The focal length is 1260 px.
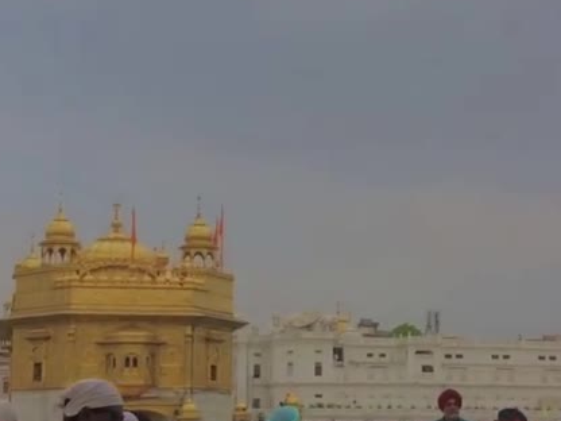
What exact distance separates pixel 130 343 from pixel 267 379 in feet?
121

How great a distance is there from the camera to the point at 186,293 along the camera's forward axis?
39597 mm

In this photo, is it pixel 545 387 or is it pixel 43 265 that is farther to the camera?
pixel 545 387

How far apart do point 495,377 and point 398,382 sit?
6009 mm

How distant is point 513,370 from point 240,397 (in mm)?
16257

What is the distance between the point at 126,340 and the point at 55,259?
6020mm

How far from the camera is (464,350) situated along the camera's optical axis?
7801 cm

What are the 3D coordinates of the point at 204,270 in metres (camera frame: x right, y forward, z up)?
(-2.49, 41.00, -1.96)

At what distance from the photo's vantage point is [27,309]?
40253mm

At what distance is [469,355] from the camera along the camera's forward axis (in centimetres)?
7782

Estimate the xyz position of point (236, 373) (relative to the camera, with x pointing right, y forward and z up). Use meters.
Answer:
(-2.64, 75.76, -9.80)

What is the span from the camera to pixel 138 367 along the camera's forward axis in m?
38.7

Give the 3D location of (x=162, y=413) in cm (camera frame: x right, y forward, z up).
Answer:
(-362, 3851, -622)

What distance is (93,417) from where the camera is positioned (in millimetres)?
4204

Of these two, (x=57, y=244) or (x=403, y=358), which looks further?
(x=403, y=358)

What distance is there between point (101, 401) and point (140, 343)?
35.0 m

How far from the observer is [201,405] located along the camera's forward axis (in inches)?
1559

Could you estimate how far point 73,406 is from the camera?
4.21 metres

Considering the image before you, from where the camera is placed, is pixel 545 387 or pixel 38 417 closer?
pixel 38 417

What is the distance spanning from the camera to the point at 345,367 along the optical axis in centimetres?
7226

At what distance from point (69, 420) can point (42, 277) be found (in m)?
36.8
